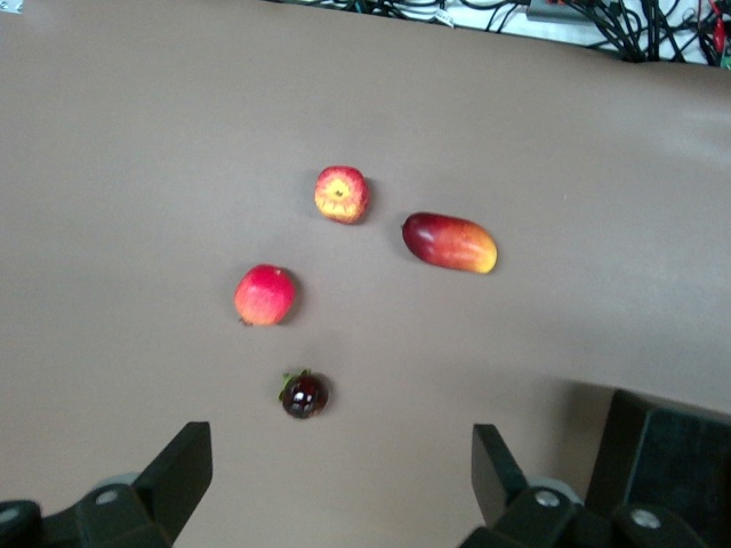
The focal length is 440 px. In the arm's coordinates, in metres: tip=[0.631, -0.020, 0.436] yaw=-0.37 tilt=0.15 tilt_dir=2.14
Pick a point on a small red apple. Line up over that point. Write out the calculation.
Small red apple: at (265, 291)
Spot straight below the gripper: (400, 323)
Error right in the image: about -0.165 m
Error up in the image: about 0.047 m
Image right, in the arm's axes = (cos(yaw), sin(yaw)) = (cos(-0.37), sin(-0.37)) = (0.932, -0.362)
Image up, in the arm's axes = (-sin(yaw), cos(yaw)) = (0.362, 0.932)
Move = error right * image right + error up * image up = -0.165 * (0.932, -0.362) + 0.047 * (0.362, 0.932) = (-0.137, 0.104) m
Target = tip + move = (0.631, -0.020) + (-0.137, 0.104) = (0.494, 0.084) m
Distance to move = sqrt((-0.137)^2 + 0.104^2) = 0.172 m
Lined up before the move (within 0.02 m)? 0.172 >= 0.02, so no
